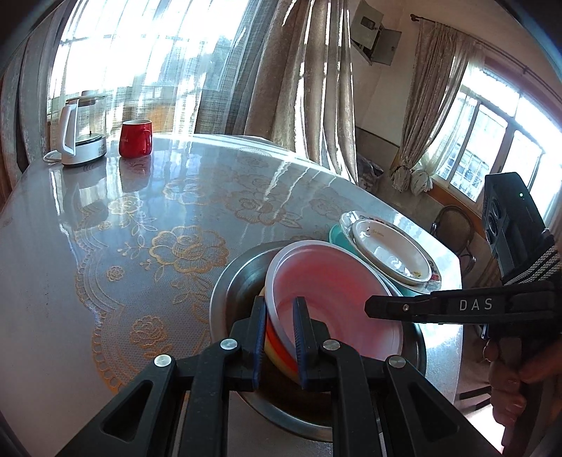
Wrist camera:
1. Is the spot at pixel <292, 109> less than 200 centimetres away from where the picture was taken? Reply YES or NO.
YES
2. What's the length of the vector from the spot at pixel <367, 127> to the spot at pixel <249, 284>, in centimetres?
256.3
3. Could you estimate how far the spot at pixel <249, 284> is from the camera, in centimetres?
16.2
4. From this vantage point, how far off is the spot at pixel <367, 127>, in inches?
81.2
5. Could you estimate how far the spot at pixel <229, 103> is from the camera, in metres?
0.946
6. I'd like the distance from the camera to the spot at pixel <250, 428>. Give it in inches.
4.3
